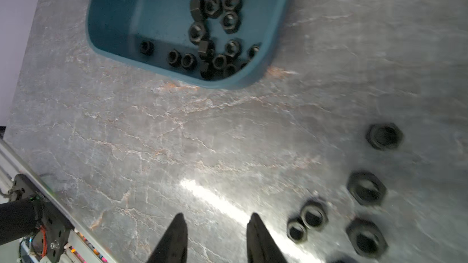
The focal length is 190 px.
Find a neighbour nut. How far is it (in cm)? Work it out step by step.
Position in the image: (229, 19)
Edges: (226, 12), (234, 32)
Span in pixels = √((234 - 226)² + (32 - 12)²) = 22 px
Physical span ≈ 2.5 cm
Distance from the camera = focal length · physical span / span in pixels = 190 · 2.5 / 22 = 21.6 cm
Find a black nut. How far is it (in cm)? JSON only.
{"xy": [367, 239], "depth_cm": 15.5}
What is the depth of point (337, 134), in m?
0.18
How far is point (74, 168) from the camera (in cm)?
33.0
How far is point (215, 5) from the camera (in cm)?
22.9
